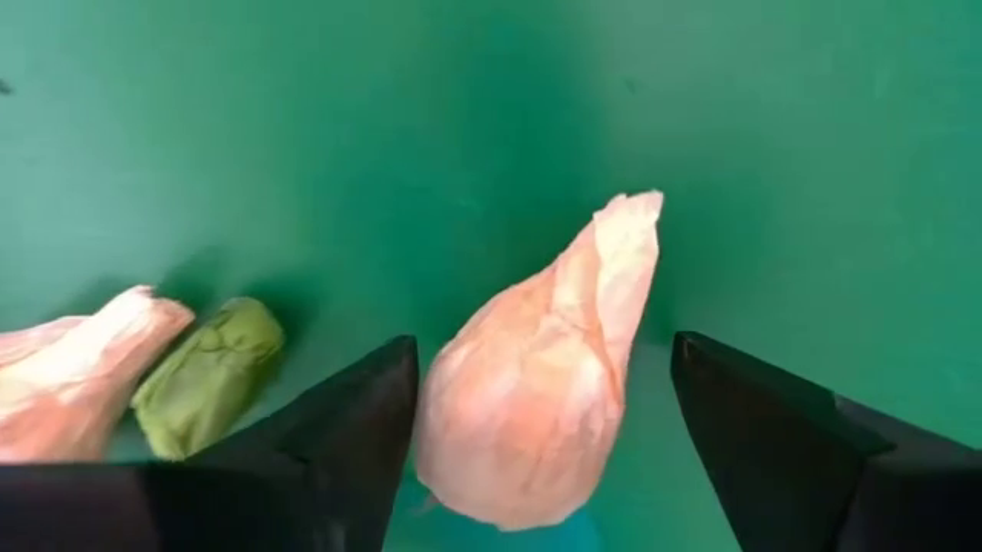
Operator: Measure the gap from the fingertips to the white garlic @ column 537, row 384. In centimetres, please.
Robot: It's 2.3 centimetres.
